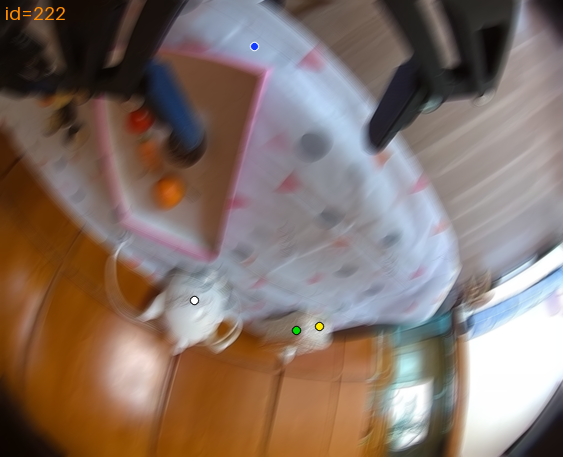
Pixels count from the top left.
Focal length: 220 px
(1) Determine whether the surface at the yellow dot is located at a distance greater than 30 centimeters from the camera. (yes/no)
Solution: Yes
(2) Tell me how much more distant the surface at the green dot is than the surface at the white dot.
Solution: Looks like 7.9 centimeters.
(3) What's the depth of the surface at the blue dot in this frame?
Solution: Depth: 14.9 centimeters.
